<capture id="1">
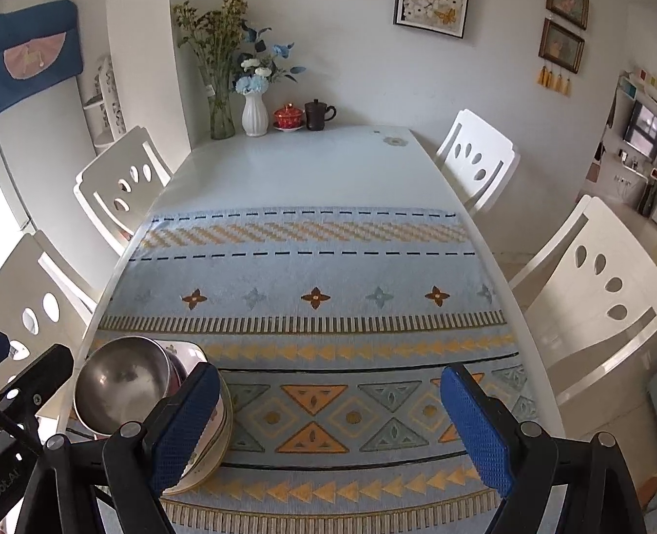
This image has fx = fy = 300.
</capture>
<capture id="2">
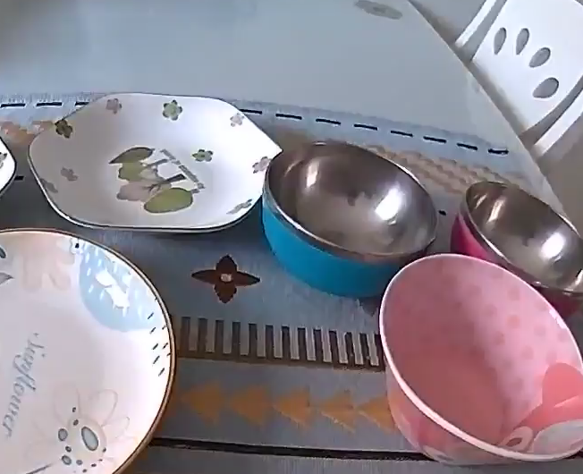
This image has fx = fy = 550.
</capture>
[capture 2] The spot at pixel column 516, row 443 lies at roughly 11.7 inches from the camera.
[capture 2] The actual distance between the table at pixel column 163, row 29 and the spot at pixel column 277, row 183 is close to 16.8 inches.
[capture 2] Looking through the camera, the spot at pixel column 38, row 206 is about 15.6 inches away.
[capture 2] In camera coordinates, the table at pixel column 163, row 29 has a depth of 27.1 inches.
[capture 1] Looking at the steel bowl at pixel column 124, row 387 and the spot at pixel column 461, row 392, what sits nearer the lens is the spot at pixel column 461, row 392.
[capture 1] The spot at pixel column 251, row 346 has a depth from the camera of 15.9 inches.
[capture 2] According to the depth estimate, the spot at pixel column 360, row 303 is 15.1 inches from the camera.
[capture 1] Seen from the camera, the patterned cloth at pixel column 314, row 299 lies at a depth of 18.4 inches.
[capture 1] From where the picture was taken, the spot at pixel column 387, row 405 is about 13.7 inches away.
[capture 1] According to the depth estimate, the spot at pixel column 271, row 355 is 15.6 inches from the camera.
